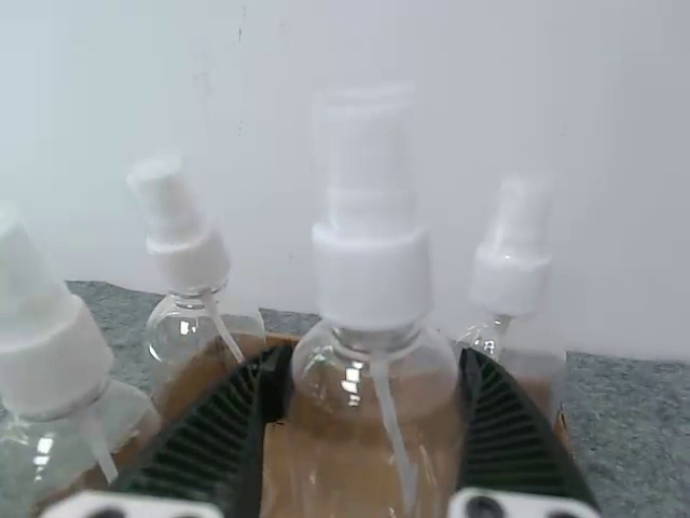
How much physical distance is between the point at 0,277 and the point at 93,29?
289mm

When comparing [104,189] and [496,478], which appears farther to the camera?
[104,189]

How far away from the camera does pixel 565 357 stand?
0.295 m

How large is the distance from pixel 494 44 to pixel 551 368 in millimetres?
186

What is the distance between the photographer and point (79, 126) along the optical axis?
35.2 cm

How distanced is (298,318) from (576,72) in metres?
0.238

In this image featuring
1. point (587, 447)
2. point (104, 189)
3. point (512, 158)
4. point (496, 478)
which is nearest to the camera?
point (496, 478)

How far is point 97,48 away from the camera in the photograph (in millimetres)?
324

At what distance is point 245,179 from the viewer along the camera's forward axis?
0.337 m

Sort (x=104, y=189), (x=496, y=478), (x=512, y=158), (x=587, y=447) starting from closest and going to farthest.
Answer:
(x=496, y=478), (x=587, y=447), (x=512, y=158), (x=104, y=189)

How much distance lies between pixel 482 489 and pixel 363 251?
0.043 meters

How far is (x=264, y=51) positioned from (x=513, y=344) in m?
0.231

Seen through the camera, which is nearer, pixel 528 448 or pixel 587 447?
pixel 528 448

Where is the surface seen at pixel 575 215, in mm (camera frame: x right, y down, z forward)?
(131, -27, 292)

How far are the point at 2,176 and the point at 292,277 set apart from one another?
0.250 m

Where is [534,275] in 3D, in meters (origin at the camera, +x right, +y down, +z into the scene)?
(0.056, 0.005, 0.153)

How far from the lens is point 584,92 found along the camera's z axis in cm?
26.6

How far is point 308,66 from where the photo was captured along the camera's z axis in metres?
0.296

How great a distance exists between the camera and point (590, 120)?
0.887ft

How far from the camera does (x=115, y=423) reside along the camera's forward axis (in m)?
0.123

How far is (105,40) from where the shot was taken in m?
0.321

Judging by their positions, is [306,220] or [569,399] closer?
[569,399]

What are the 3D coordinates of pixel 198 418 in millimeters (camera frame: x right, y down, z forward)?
(-30, 30, 93)
